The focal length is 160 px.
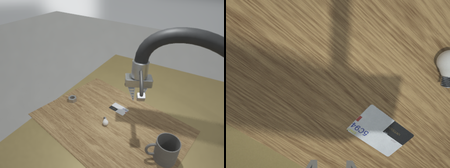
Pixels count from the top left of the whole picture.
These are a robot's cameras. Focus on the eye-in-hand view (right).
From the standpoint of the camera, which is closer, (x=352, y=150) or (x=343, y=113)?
(x=343, y=113)

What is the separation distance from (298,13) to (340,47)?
2.28 inches

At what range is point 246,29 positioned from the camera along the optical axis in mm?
169

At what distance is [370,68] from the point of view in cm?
19.0

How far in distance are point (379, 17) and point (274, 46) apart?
0.121 m

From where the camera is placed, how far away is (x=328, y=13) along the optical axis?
16.6 cm

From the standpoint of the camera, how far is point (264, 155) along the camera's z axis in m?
0.244

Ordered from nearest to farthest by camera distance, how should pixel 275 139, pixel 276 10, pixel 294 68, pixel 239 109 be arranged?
pixel 276 10, pixel 294 68, pixel 239 109, pixel 275 139

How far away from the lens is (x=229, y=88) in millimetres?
196

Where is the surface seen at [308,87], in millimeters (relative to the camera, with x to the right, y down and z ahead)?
(-37, 4, 197)

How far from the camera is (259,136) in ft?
0.741

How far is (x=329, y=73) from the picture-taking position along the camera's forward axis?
7.51 inches

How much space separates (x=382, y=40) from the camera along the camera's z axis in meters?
0.177

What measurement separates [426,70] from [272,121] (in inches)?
8.36

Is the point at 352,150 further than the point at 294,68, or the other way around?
the point at 352,150

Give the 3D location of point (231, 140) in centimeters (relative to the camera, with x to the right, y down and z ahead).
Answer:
(-16.2, 8.6, 23.1)

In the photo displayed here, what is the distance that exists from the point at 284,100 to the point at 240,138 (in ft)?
0.331
